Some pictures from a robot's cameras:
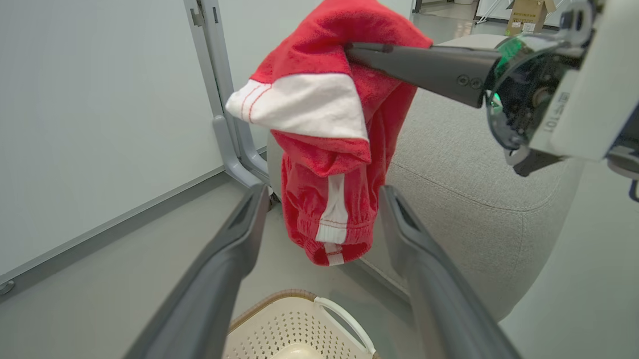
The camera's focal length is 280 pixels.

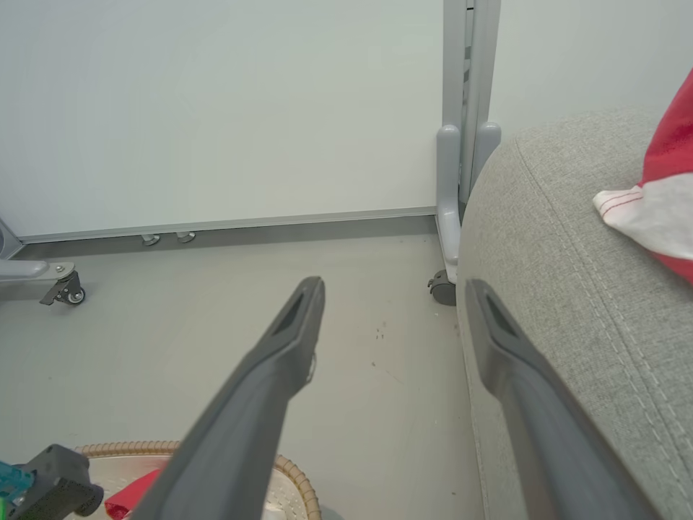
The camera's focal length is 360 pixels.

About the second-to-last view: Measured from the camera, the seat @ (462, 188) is 38.0 cm away.
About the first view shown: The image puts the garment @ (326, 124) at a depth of 13.8 cm.
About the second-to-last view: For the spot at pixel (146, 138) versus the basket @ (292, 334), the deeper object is the spot at pixel (146, 138).
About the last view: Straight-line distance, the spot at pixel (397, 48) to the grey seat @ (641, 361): 52.5 cm.
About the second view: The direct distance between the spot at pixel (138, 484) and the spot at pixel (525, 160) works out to 46.7 cm.
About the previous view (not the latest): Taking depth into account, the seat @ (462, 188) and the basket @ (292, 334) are 37.9 cm apart.
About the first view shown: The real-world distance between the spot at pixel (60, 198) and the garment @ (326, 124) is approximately 71.6 cm.
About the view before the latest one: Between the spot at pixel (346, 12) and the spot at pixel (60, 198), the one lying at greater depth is the spot at pixel (60, 198).
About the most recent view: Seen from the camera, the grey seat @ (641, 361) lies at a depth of 13.9 cm.
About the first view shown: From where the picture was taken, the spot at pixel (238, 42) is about 72.8 cm away.
